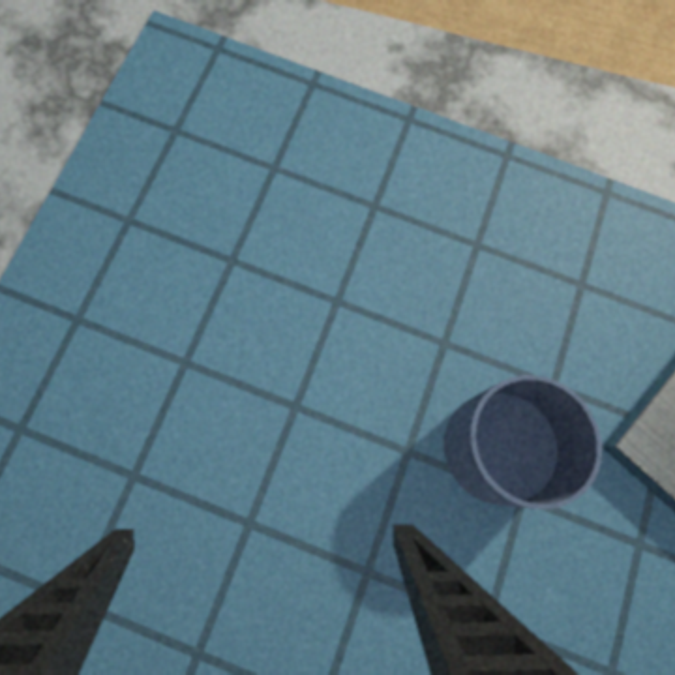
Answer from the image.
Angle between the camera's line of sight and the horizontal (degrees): 74
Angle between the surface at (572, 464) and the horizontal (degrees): 89
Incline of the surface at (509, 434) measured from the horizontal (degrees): 0
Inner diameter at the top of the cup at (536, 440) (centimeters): 4.3
